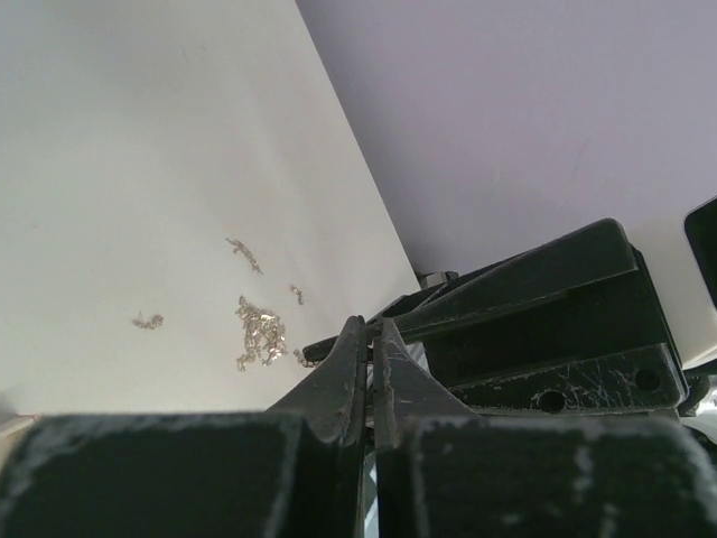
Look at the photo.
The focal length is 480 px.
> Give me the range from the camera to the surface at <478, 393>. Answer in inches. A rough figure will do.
7
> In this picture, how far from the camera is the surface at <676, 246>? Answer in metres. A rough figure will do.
0.18
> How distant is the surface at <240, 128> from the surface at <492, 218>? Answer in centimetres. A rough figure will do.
42
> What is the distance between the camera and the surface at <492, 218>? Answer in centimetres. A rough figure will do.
77
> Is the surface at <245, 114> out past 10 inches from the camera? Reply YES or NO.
YES
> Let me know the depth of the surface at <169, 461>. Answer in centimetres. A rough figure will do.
3
